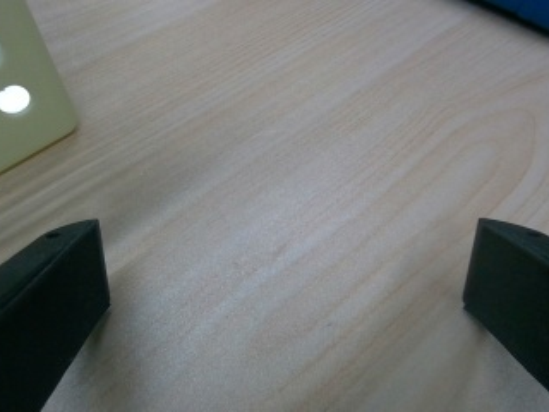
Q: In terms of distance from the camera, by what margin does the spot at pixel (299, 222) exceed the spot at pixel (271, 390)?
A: It's 0.024m farther away.
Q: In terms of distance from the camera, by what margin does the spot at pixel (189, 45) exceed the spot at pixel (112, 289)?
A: It's 0.054m farther away.
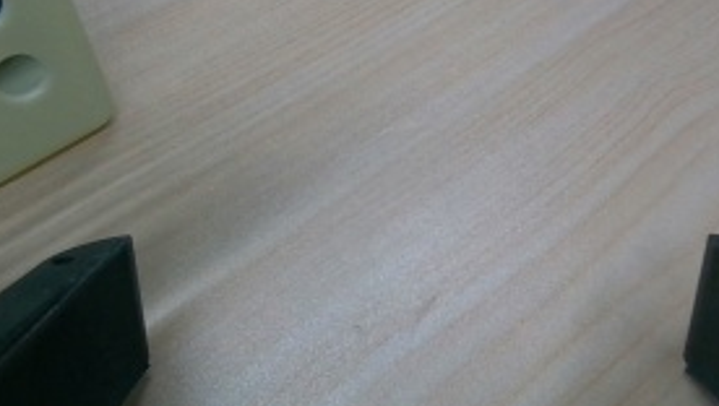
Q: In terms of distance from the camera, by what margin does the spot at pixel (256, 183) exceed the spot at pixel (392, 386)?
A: It's 0.024m farther away.
